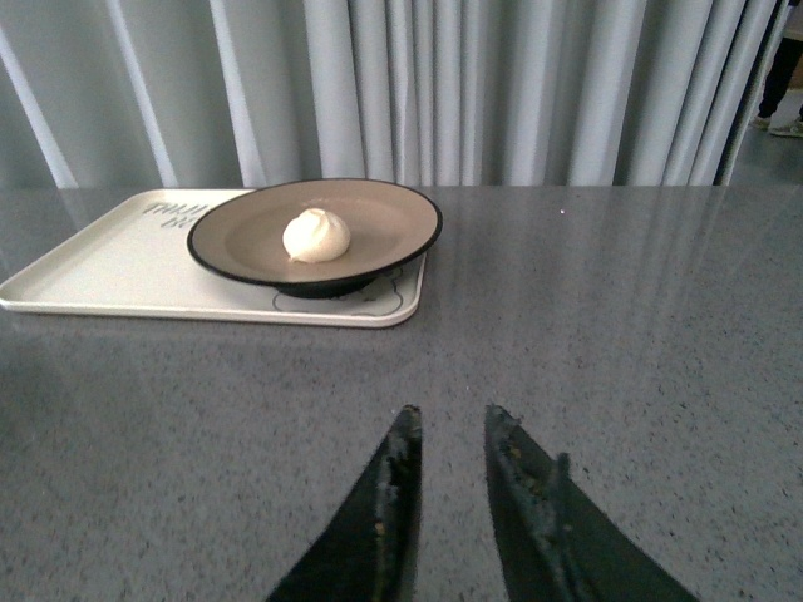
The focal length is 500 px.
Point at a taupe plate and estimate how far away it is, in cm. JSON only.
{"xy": [394, 222], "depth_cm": 49.0}
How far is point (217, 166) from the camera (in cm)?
70.4
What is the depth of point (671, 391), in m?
0.325
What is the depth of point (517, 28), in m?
0.574
